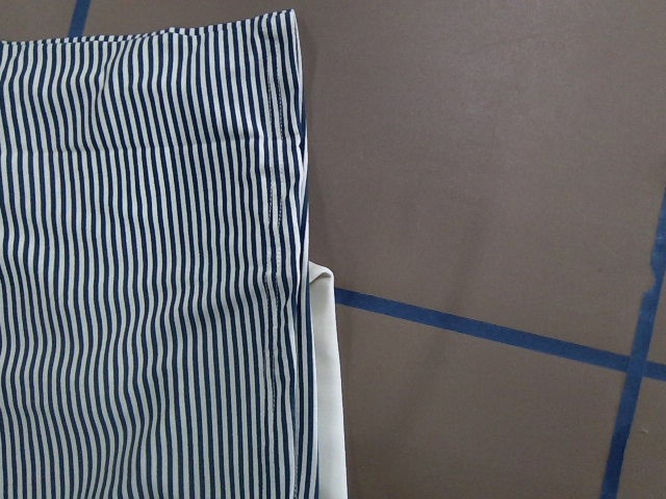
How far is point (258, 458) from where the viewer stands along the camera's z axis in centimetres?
28.7

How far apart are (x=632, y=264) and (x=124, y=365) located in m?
0.317

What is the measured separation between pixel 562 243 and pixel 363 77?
163 mm

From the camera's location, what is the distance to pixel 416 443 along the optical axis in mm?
293

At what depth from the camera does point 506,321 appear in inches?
11.67

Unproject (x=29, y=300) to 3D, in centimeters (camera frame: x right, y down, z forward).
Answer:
(-19.0, 3.3, 29.9)

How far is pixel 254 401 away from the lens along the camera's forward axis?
0.287 meters

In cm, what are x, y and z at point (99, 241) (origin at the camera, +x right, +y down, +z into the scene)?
(-14.6, -0.4, 30.0)

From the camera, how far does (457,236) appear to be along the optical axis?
0.986 feet

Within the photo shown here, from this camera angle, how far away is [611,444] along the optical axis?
0.950ft

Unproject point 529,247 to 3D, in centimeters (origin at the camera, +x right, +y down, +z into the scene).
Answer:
(12.1, 0.0, 29.9)

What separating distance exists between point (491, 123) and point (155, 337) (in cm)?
24.8

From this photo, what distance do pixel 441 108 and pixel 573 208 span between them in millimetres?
103

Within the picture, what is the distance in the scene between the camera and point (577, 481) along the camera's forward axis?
28.9cm

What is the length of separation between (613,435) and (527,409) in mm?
54

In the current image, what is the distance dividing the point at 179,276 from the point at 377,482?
175 mm

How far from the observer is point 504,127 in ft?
0.999

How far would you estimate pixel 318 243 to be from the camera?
302mm
